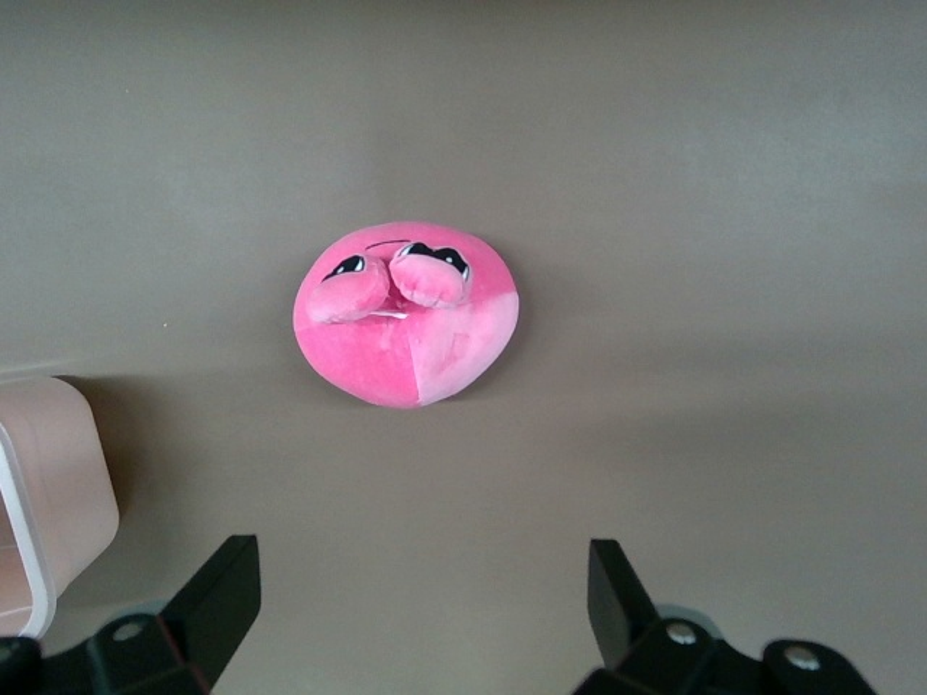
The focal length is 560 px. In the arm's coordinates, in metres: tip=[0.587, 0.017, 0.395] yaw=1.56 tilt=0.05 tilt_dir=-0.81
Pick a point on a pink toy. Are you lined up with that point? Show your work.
Pink toy: pixel (407, 307)
Going straight down, the gripper lands at: (461, 371)
Error right in the picture ≈ -0.037 m
Error up in the picture ≈ 0.055 m
Picture right, in the arm's axes = (cos(yaw), sin(yaw)) = (cos(1.56), sin(1.56)) = (0.011, 1.000)
Picture up, in the arm's axes = (-sin(yaw), cos(yaw)) = (-1.000, 0.011)
Move = error right × picture right + error up × picture up = -0.037 × (0.011, 1.000) + 0.055 × (-1.000, 0.011) = (-0.055, -0.036) m
Goal = tip + move = (0.587, 0.017) + (-0.055, -0.036) = (0.532, -0.019) m
Length of the move = √((-0.055)² + (-0.036)²) = 0.066 m
Lined up (within 0.02 m)? 0.066 ≥ 0.02, so no
